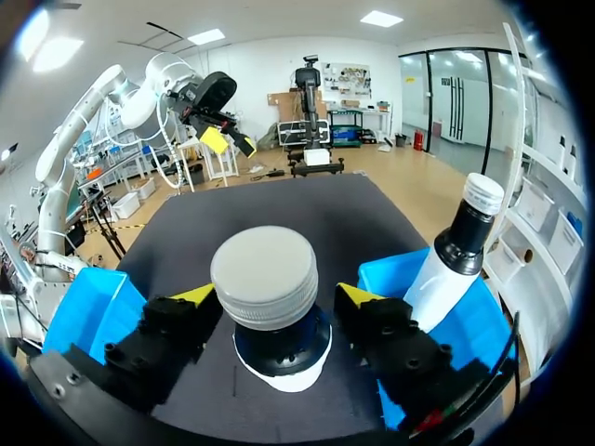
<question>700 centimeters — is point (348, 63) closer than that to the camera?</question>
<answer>Yes</answer>
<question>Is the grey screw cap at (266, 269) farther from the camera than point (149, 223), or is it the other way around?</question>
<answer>Point (149, 223).</answer>
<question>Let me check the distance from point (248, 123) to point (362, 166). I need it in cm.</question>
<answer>Best guess: 252.4 centimeters.</answer>
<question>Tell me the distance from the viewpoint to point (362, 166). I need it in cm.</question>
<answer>Its depth is about 265.4 centimeters.</answer>
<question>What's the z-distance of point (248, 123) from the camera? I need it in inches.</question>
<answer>Maybe 147.9 inches.</answer>
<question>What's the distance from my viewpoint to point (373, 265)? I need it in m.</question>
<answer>0.214 meters, roughly.</answer>
